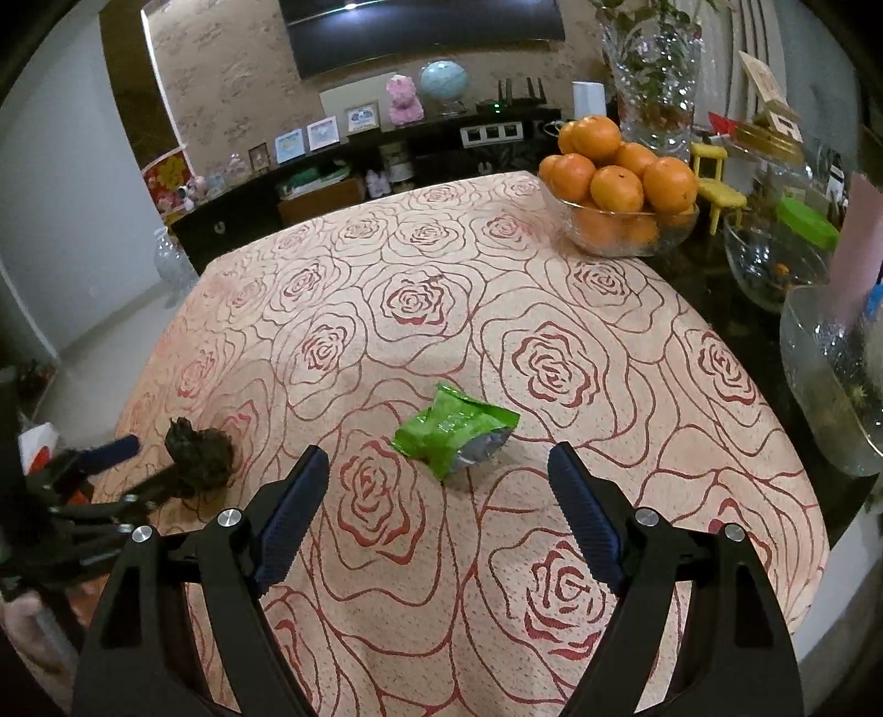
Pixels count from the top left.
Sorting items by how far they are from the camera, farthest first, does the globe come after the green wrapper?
no
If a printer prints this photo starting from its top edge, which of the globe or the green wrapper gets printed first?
the globe
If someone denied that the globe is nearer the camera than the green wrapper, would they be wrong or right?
right
